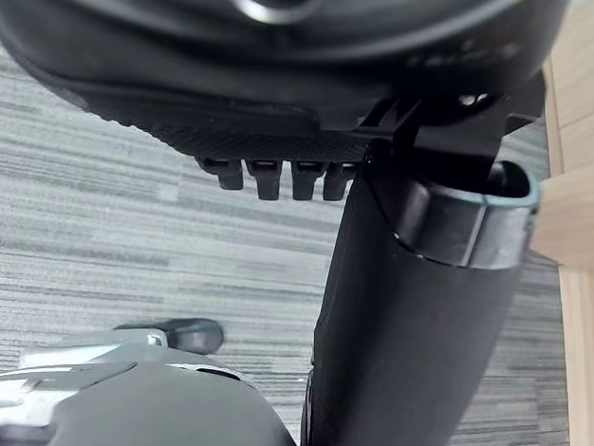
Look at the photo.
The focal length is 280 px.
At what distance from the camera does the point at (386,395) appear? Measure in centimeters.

4.9

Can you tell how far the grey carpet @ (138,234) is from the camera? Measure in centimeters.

54.4

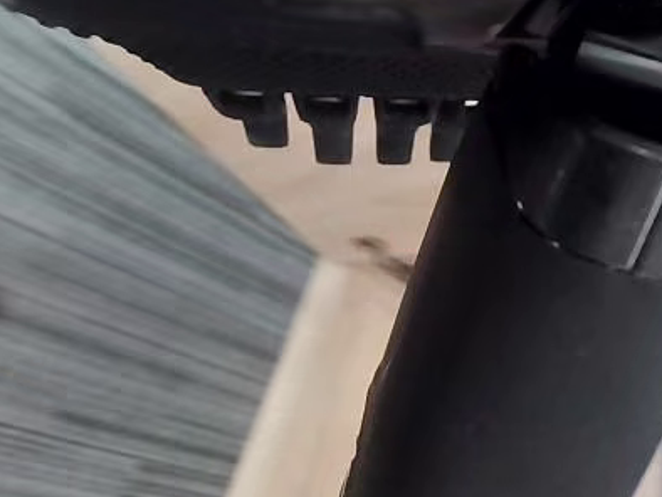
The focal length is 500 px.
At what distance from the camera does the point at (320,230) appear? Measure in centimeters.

66.0

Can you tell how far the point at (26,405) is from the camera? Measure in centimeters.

57.3

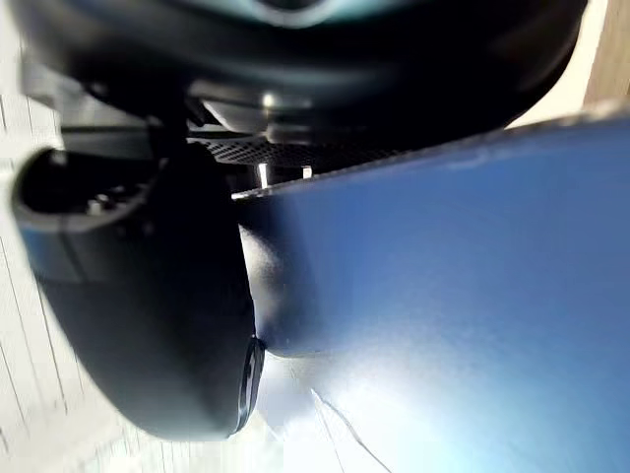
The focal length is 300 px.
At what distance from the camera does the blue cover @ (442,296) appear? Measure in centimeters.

4.3

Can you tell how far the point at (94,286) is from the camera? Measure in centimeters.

4.6

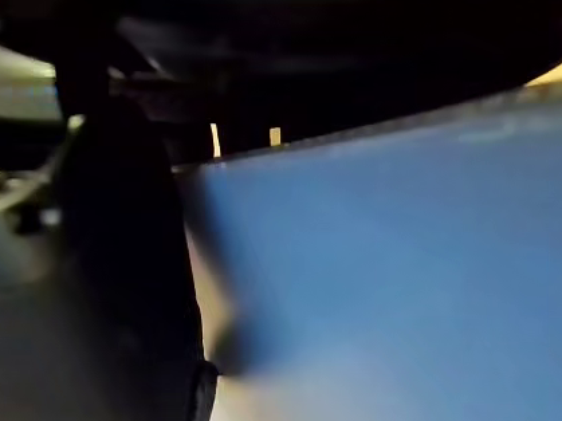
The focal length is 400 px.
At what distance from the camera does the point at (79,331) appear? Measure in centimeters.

5.5

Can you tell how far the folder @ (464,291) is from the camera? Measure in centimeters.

3.9

